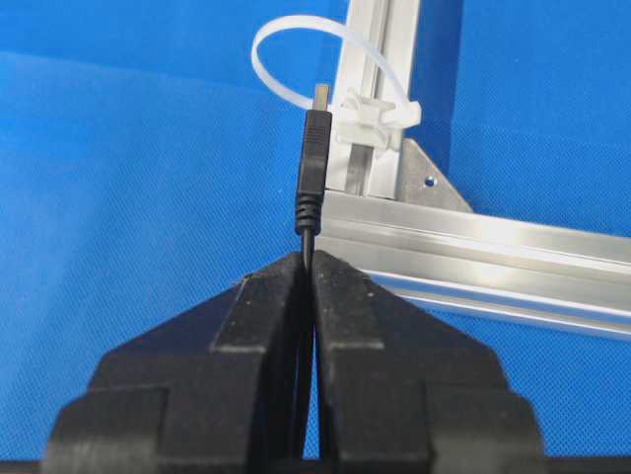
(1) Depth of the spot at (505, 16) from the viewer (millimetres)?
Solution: 304 mm.
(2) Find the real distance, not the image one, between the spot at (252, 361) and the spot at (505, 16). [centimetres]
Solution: 27.5 cm.
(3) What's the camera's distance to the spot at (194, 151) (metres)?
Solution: 0.270 m.
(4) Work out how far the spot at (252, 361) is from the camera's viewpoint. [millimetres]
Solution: 80 mm.
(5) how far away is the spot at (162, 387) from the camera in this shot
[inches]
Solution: 2.9 in.
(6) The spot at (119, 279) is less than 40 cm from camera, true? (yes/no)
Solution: Yes.
